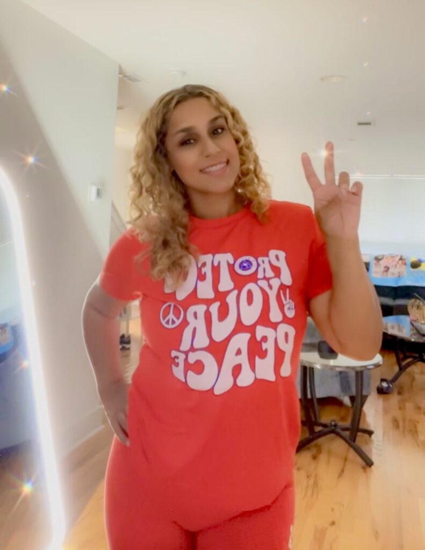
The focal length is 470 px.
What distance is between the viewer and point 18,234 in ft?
5.72

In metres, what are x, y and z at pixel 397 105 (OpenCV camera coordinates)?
(1.19, -1.09, 3.01)

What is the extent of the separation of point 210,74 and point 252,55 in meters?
0.41

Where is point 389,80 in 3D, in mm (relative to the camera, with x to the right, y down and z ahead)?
(968, -1064, 2576)

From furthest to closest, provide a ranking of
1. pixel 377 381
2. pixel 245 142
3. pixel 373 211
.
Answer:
1. pixel 373 211
2. pixel 377 381
3. pixel 245 142

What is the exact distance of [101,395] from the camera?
0.97 metres

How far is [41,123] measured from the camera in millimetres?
1961

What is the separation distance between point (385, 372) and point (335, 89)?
2.23 metres

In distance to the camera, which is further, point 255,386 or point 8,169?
point 8,169

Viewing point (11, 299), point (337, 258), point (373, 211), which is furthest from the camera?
point (373, 211)

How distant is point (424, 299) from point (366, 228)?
111cm

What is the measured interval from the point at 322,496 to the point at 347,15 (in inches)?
77.8

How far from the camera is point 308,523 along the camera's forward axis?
73.0 inches

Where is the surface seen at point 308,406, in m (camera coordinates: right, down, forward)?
(0.51, 0.70, 2.49)

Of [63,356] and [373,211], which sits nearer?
[63,356]

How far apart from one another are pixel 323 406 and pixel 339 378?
228 millimetres

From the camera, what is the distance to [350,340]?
75cm

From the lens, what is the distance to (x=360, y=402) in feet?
7.88

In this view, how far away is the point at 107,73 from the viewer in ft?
7.99

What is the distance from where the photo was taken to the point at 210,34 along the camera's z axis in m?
2.07

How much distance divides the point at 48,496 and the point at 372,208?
437 cm

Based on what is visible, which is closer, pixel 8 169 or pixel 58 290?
pixel 8 169

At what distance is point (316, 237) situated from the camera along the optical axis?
773mm
